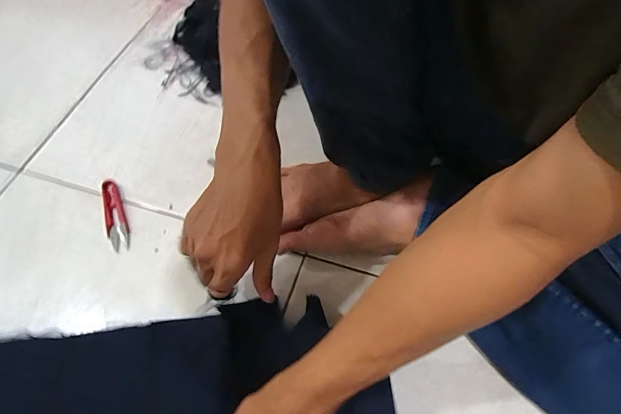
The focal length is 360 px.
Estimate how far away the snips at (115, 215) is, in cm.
45.6
